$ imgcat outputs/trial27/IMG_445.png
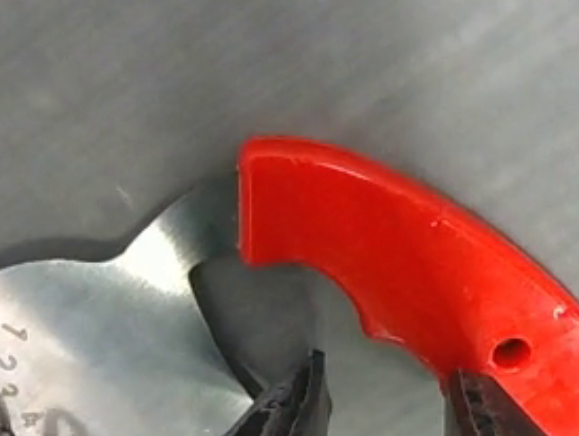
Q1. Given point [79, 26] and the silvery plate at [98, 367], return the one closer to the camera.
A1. Point [79, 26]

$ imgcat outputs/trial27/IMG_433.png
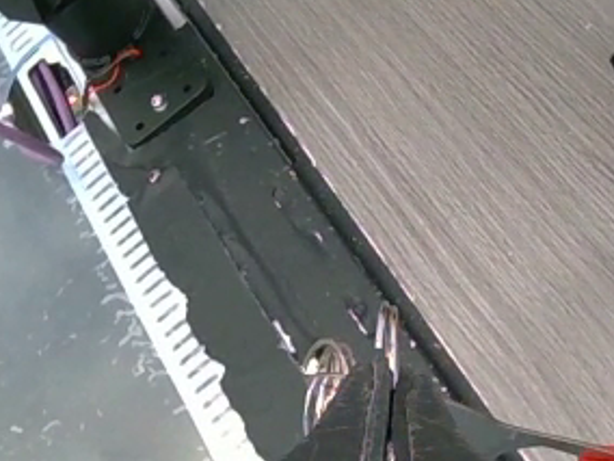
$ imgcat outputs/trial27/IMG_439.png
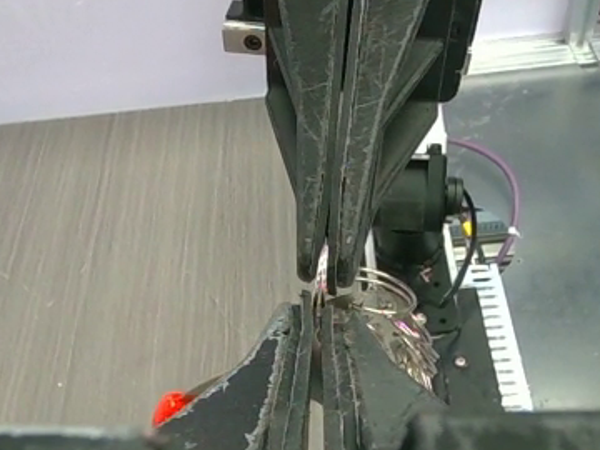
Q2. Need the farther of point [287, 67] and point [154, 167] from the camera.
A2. Point [154, 167]

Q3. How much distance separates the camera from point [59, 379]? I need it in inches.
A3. 24.6 inches

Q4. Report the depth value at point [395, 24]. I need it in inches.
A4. 6.0 inches

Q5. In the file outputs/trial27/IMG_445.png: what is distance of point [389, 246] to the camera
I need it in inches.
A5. 5.2 inches

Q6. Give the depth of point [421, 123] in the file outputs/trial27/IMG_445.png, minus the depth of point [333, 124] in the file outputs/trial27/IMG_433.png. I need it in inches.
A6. -15.5 inches

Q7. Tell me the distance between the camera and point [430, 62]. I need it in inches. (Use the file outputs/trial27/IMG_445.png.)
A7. 5.0 inches

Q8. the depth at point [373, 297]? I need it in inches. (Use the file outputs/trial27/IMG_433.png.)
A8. 18.3 inches

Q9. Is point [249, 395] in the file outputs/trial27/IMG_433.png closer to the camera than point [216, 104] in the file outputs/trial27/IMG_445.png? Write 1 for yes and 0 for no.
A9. 0

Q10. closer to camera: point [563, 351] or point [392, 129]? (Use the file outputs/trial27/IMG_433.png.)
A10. Point [563, 351]

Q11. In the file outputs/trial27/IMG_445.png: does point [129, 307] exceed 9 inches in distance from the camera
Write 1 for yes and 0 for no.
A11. 0

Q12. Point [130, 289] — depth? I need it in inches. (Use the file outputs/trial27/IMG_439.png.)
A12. 26.7 inches

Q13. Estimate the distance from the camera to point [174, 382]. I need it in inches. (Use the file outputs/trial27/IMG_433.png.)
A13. 19.5 inches

